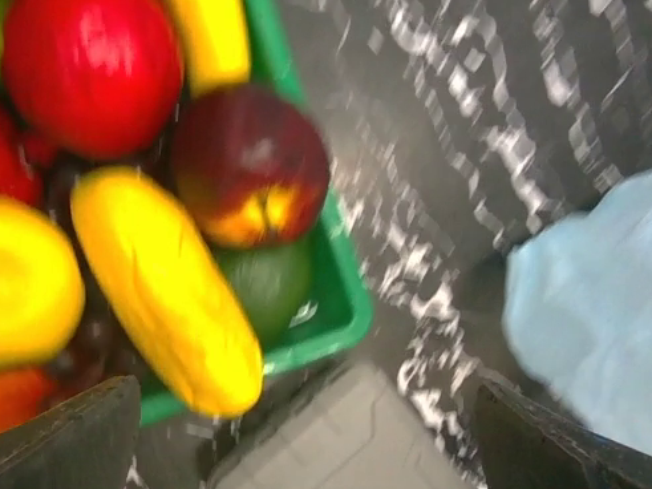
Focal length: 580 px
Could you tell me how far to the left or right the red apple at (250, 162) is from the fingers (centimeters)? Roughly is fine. Left: 2 centimeters.
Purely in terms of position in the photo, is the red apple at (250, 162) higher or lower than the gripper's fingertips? Higher.
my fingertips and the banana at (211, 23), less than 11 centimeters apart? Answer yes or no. No.
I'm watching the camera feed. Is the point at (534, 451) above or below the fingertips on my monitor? Below.
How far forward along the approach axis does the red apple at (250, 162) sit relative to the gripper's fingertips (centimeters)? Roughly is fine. About 12 centimeters.
